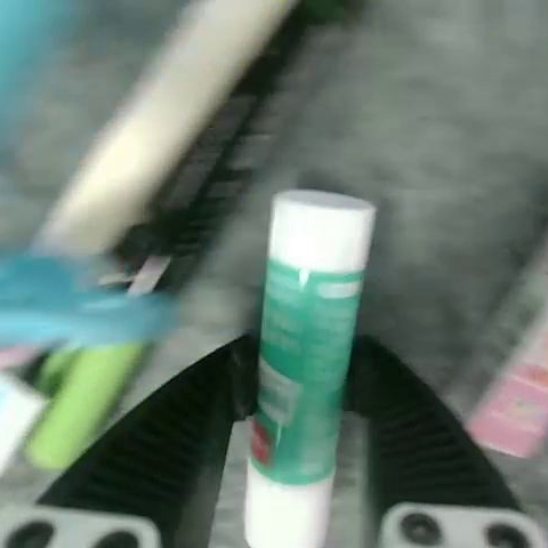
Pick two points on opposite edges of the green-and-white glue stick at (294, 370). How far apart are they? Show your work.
Actual span ≈ 1.9 cm
Edge pixels: (258, 365), (346, 378)
Span in the image = sqrt((346 - 258)^2 + (378 - 365)^2) = 89 px
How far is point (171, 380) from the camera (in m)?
0.11
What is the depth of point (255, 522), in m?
0.12
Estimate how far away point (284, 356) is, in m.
0.10
